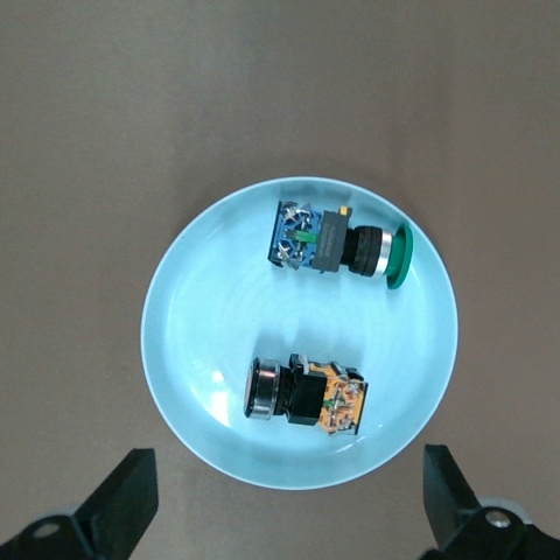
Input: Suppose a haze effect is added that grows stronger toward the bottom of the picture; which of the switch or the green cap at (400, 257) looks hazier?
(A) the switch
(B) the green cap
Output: A
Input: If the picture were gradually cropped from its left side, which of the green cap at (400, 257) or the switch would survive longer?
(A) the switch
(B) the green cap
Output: B
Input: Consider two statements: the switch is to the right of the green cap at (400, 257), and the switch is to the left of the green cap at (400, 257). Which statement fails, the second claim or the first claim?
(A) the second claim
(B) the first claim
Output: B
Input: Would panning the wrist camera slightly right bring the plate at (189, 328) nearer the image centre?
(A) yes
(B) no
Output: B
